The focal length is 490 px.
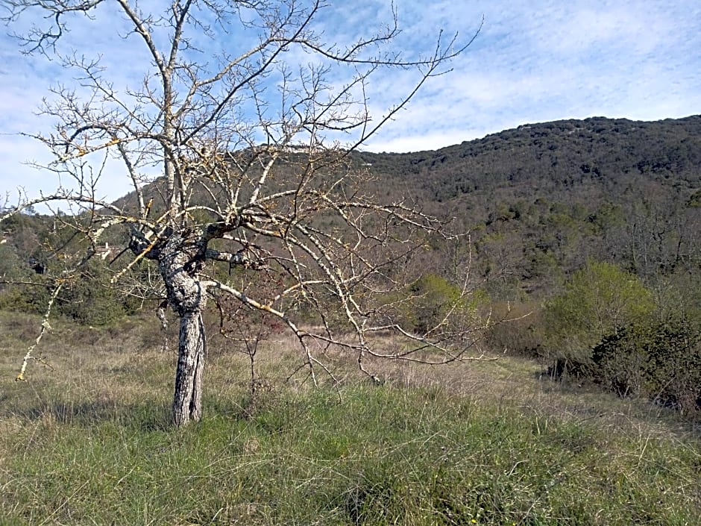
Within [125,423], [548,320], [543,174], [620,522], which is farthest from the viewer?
[543,174]

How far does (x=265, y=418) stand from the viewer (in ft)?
14.9

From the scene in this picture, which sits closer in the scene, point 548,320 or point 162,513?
point 162,513

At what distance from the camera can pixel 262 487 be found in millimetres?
3135

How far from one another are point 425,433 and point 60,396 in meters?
4.45

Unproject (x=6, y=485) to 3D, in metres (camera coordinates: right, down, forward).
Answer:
(-2.13, 1.38, 3.03)

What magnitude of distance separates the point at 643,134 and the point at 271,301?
67903 mm

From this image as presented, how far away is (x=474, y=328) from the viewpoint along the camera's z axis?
12.0ft

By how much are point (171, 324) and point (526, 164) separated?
157ft

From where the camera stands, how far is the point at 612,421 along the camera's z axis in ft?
15.9

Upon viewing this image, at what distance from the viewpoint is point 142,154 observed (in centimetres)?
416

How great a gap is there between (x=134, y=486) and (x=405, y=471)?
174cm

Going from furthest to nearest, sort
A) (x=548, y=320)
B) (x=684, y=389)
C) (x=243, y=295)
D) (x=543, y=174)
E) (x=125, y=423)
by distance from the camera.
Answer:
(x=543, y=174)
(x=548, y=320)
(x=684, y=389)
(x=125, y=423)
(x=243, y=295)

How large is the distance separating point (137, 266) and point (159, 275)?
10.3ft

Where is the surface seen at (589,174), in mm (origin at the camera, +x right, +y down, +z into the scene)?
(22981, -8533, 47000)

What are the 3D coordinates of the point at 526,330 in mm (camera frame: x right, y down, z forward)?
(5480, 2109, 15188)

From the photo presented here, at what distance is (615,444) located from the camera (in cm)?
395

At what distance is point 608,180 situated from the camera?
143 feet

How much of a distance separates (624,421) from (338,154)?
166 inches

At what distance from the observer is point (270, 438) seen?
4.09m

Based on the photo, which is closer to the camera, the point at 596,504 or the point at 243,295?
the point at 596,504

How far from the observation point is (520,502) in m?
2.89

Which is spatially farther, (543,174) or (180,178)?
(543,174)
